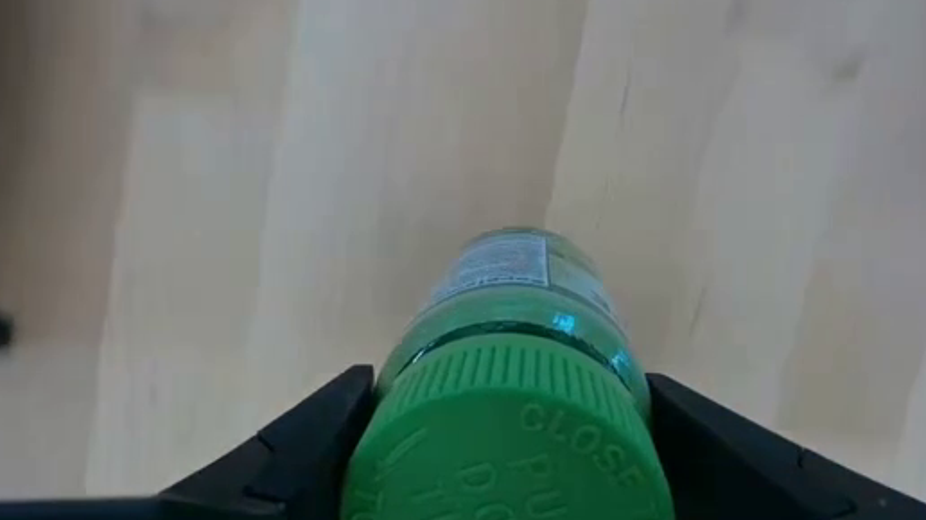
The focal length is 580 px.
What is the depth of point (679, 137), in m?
0.196
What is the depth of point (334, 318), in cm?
19.9
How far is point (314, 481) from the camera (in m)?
0.066
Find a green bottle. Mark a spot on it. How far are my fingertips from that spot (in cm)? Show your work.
Where the fingertips would meet: pixel (517, 400), depth: about 11.0 cm
Green bottle: pixel (508, 515), depth: about 7.4 cm
Ahead = object depth - fingertip depth = 7.4 - 11.0 = -3.6 cm
Right of the fingertips: about -0.4 cm
Down from the fingertips: about 0.9 cm
Total distance = sqrt(ahead^2 + right^2 + down^2) = sqrt((-3.6)^2 + (-0.4)^2 + 0.9^2) = 3.7 cm
